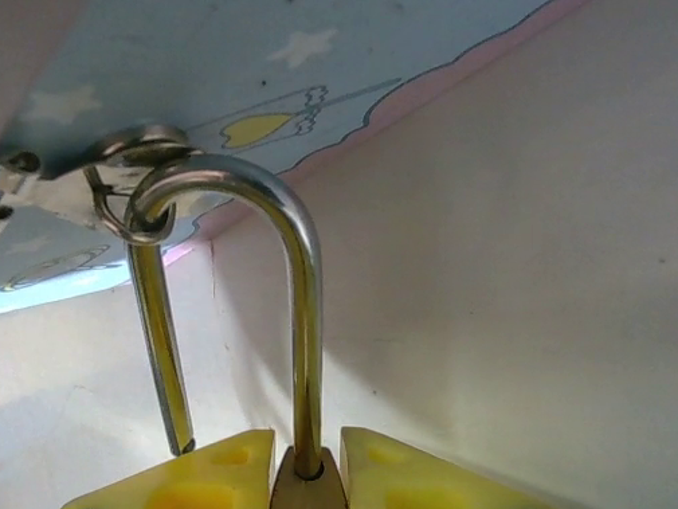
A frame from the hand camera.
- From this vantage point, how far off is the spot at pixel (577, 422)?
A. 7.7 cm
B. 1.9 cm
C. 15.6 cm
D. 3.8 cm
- A
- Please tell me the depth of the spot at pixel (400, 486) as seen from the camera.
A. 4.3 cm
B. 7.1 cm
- B
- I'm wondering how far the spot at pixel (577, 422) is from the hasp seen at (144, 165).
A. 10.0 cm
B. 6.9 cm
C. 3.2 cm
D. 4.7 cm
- B
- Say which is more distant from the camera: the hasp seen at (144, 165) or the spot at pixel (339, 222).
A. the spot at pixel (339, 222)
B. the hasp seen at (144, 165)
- A
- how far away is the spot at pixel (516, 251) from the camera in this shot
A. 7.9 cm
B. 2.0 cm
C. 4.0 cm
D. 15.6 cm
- A
